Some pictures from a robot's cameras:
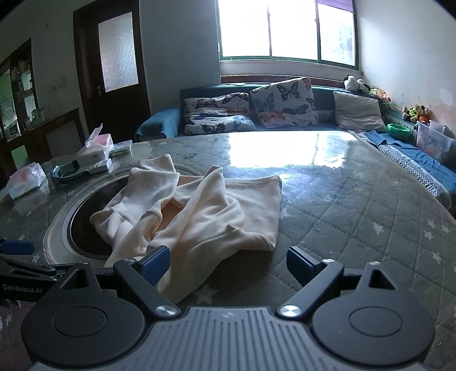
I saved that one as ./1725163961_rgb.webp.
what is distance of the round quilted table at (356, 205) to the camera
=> about 29 cm
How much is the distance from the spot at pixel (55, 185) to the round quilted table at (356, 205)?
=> about 67 cm
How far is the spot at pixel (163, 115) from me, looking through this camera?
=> about 156 cm
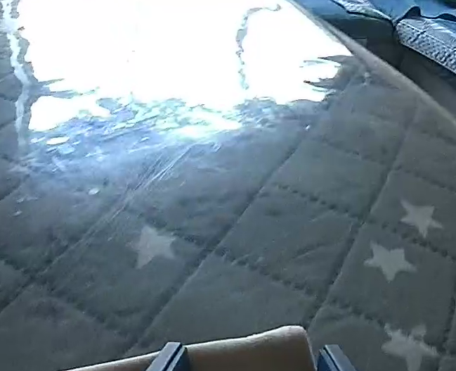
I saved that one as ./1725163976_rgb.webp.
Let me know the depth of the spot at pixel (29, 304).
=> about 19 cm
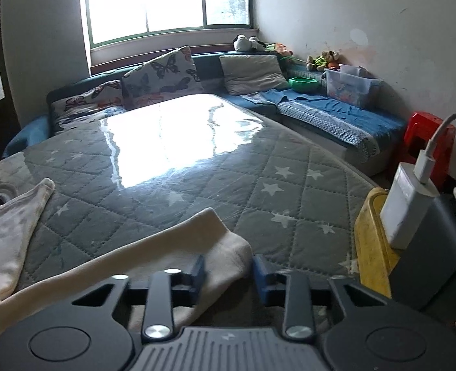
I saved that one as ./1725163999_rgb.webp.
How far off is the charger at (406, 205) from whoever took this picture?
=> about 11 cm
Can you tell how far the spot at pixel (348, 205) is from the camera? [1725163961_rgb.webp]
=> about 29 cm
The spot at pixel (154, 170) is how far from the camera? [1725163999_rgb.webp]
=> about 30 cm
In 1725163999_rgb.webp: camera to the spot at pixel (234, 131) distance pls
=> about 39 cm
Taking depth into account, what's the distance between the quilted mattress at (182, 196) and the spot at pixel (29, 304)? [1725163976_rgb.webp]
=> about 9 cm
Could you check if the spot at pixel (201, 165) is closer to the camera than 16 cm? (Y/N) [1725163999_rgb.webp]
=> N
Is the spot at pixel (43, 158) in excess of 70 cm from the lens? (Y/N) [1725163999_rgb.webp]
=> N
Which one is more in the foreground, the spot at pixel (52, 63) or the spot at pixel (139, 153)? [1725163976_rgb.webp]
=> the spot at pixel (139, 153)
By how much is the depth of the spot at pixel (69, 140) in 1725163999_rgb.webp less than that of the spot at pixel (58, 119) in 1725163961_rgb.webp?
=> 114 cm
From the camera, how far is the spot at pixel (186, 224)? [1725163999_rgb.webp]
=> about 17 cm
